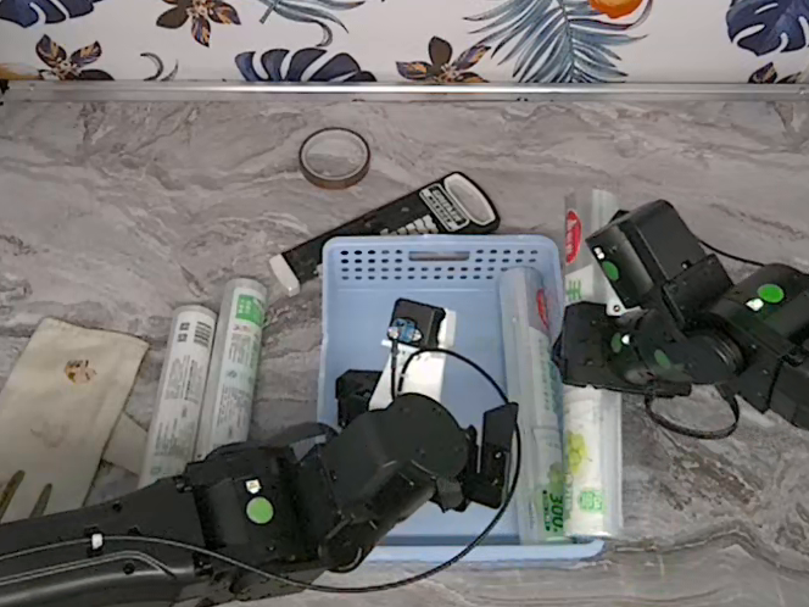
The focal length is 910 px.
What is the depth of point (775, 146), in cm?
117.7
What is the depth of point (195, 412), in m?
0.91
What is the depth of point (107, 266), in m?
1.06
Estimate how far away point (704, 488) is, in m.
0.90
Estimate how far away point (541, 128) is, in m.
1.20
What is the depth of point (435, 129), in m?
1.20
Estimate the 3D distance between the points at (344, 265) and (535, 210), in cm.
26.4
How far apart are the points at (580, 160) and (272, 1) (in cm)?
44.9
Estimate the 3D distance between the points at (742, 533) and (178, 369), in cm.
57.4
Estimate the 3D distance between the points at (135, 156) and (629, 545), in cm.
73.7
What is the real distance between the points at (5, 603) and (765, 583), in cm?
69.3
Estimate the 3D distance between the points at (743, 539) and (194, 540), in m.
0.60
